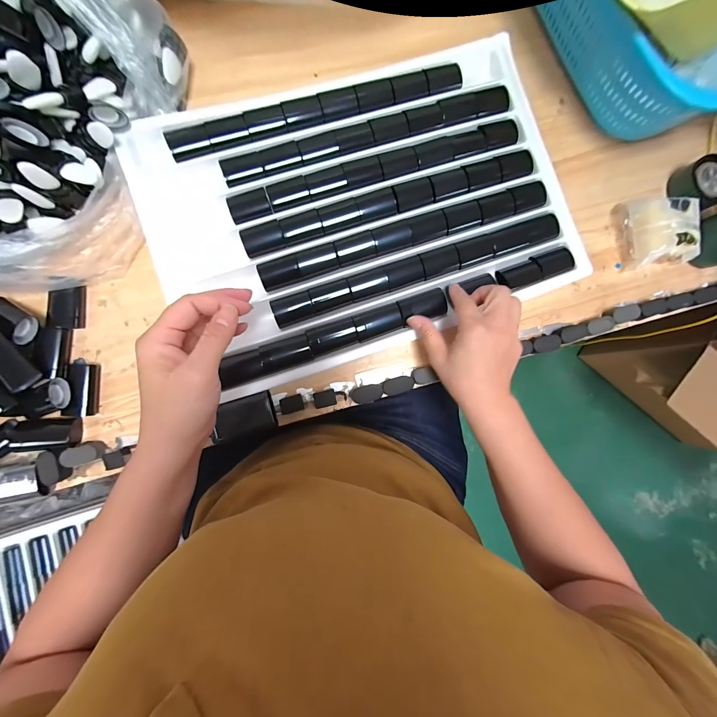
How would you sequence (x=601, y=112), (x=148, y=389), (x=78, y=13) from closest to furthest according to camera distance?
1. (x=148, y=389)
2. (x=78, y=13)
3. (x=601, y=112)

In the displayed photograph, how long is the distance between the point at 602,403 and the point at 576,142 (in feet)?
3.46

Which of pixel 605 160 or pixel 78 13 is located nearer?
pixel 78 13

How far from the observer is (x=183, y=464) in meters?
0.23

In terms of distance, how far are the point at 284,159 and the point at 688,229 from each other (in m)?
0.50

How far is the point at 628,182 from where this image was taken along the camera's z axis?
0.43 metres

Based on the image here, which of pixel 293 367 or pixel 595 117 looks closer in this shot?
pixel 293 367

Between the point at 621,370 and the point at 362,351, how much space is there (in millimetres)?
1128

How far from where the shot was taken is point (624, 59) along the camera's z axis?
13.69 inches

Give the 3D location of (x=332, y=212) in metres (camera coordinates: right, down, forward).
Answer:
(-0.031, -0.174, 0.367)

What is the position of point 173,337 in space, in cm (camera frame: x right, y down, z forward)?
(-13.5, -1.5, 22.3)

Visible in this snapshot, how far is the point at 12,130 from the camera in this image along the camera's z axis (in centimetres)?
30.2

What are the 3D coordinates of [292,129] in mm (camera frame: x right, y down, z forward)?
(-80, -279, 374)

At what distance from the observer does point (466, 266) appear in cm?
38.3

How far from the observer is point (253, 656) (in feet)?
0.46

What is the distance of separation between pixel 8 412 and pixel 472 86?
66.7 cm

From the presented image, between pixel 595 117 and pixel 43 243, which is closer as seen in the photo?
pixel 43 243

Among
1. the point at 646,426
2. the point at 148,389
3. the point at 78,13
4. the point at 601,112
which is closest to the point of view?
the point at 148,389

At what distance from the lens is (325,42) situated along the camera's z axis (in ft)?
1.30

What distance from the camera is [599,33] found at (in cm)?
36.1

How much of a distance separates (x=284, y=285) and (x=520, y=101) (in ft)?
1.28

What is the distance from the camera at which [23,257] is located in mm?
323

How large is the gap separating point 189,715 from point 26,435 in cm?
38.1
